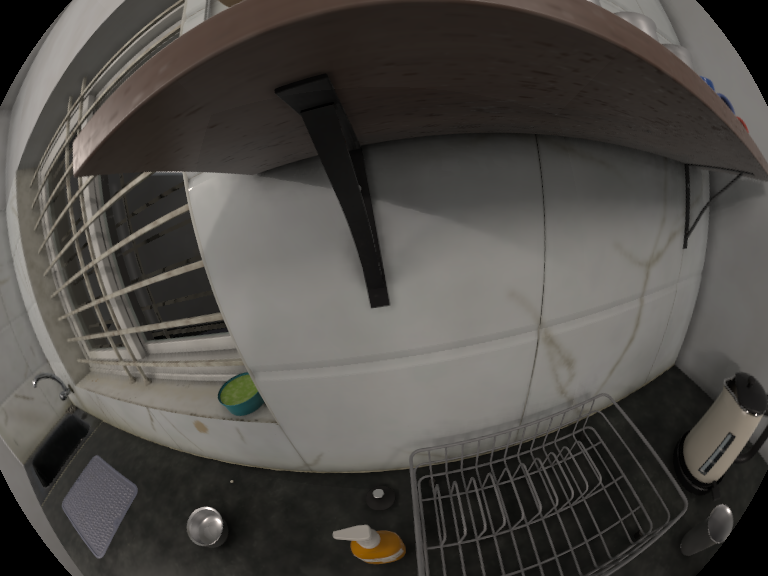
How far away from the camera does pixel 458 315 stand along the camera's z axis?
0.318m

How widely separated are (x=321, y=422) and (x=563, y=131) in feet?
1.807

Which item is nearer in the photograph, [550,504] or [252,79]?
[252,79]

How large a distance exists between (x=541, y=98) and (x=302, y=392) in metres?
0.450

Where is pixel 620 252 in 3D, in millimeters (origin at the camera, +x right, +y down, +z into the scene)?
(381, -57, 285)

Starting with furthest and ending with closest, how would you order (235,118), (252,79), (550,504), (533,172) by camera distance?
(550,504), (533,172), (235,118), (252,79)

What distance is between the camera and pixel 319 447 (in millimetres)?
422

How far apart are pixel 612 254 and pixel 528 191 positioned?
19.6 cm

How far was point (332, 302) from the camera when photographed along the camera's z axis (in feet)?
1.019

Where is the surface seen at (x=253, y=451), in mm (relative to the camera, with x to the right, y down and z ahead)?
(-294, 369, 443)

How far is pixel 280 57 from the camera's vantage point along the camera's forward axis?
57 millimetres

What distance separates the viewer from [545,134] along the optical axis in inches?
9.05

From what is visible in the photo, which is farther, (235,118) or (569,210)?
(569,210)

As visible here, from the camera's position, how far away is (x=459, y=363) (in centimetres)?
34.6

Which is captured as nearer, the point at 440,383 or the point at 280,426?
the point at 440,383

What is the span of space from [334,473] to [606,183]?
0.738 m

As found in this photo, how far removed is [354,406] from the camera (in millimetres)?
375

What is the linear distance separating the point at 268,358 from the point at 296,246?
0.177m

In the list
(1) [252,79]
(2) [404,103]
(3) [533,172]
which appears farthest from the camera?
(3) [533,172]

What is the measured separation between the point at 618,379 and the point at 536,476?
292 mm

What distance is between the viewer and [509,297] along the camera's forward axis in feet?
1.017

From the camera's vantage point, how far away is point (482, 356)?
1.124 feet

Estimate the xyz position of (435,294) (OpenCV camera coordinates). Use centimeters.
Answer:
(6.3, 0.8, 30.8)
